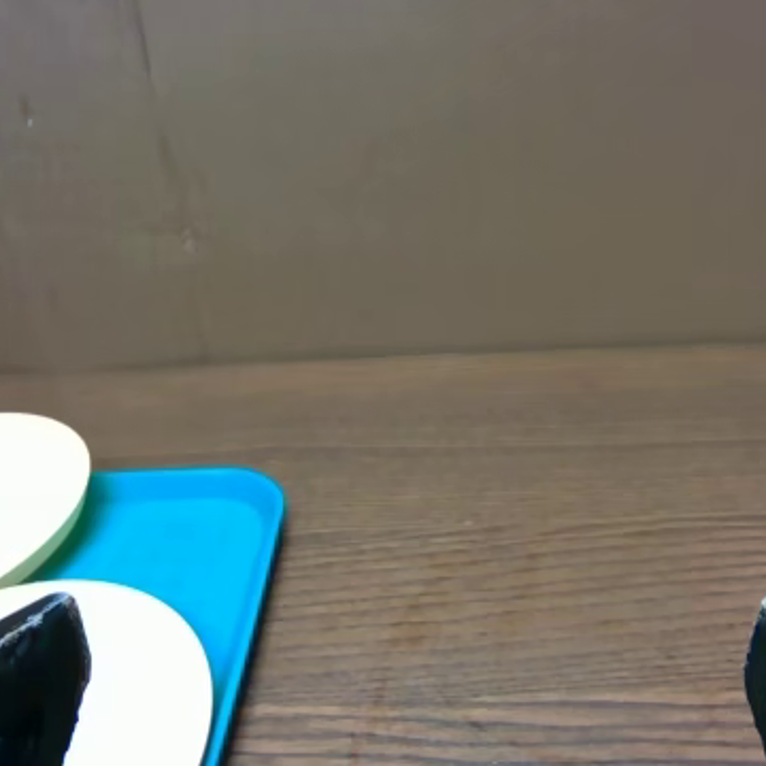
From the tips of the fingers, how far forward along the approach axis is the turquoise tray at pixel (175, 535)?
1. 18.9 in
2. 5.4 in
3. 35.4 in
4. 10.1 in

4

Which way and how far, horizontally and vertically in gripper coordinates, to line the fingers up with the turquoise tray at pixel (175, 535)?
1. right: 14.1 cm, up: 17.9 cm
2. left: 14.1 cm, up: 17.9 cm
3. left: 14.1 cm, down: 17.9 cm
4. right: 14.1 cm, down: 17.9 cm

3

